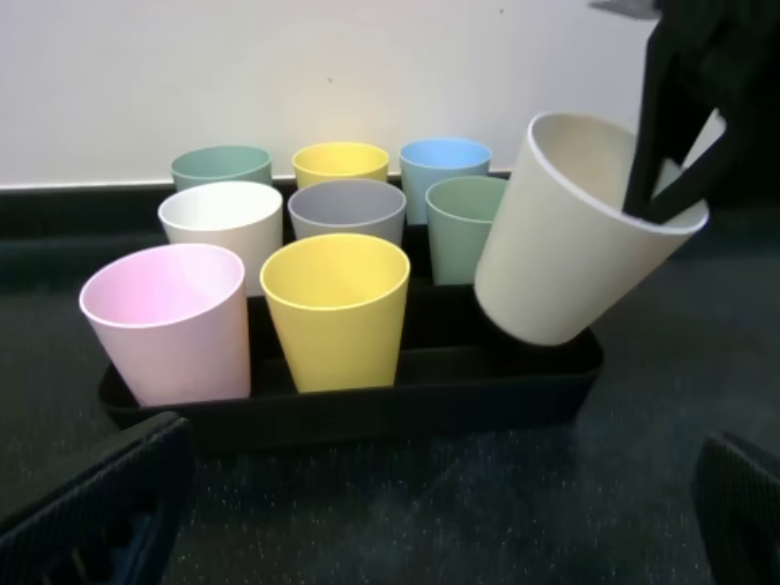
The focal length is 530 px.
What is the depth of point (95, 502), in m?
0.071
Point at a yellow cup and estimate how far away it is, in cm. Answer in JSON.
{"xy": [333, 309], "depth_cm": 23.6}
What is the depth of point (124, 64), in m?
0.406
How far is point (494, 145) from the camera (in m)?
0.468
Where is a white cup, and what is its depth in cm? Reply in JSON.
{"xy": [572, 228], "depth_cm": 18.9}
